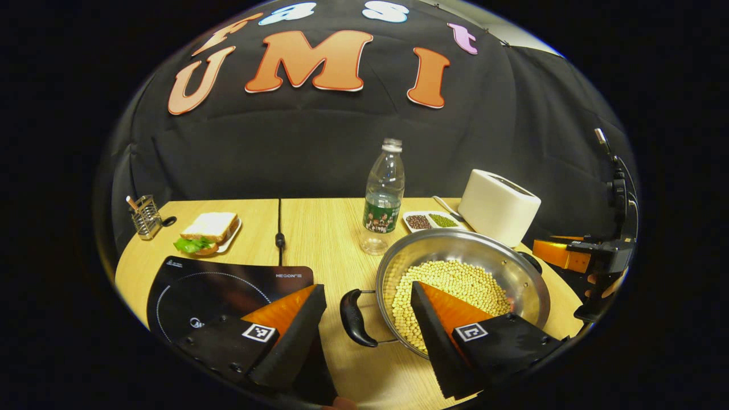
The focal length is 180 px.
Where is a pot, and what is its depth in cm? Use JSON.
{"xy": [444, 244], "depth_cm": 27.0}
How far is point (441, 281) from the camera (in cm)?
24.1
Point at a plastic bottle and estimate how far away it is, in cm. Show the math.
Position in the image: (385, 181)
Edge pixels: (365, 193), (401, 200)
Apparent size = sqrt((401 - 365)^2 + (200 - 193)^2) = 37 px
Physical size: about 5.4 cm
Depth = focal length * physical size / apparent size = 180 * 5.4 / 37 = 26.3 cm
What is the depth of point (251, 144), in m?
0.43
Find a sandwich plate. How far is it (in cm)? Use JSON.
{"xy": [224, 245], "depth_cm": 25.8}
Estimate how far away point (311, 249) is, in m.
0.31
